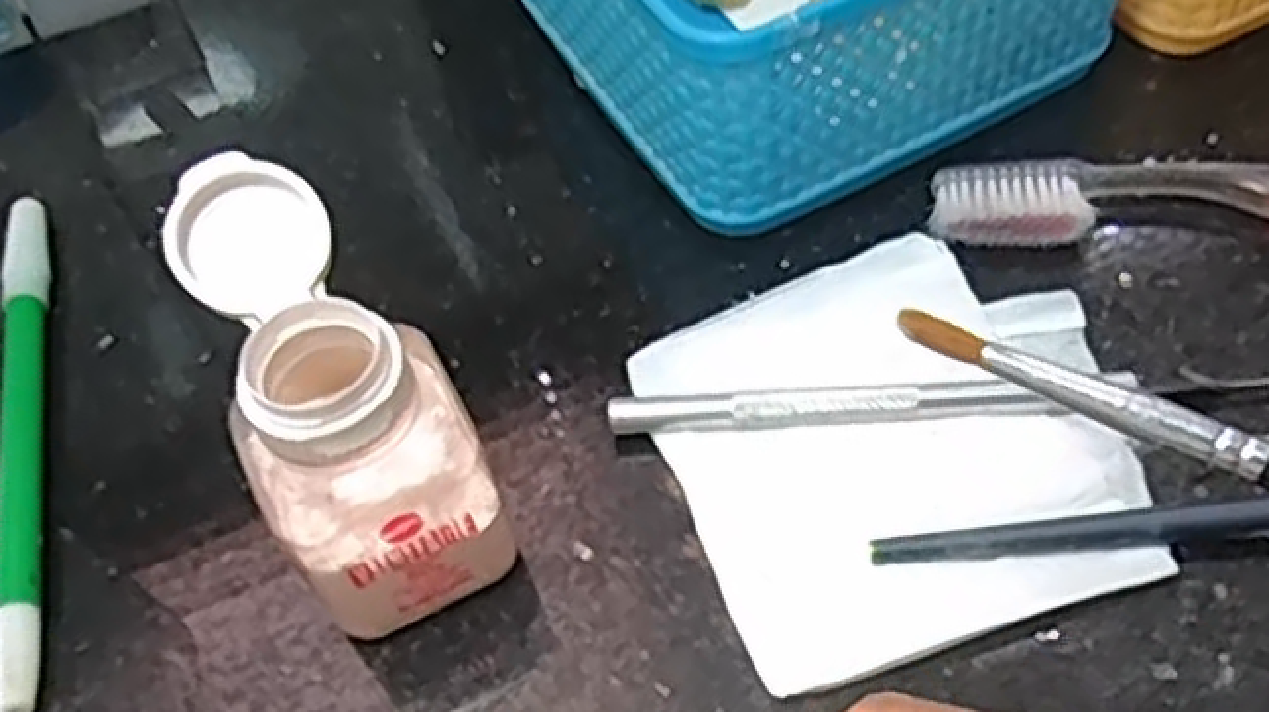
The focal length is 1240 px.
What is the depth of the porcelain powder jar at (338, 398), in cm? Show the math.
Endpoints: (206, 157), (435, 615)
Real size ≈ 10.1 cm
Size in the image = √((435 − 206)² + (615 − 157)²) = 512 px
Depth = focal length × real size ÷ size in the image = 1240 × 10.1 ÷ 512 = 24.5 cm
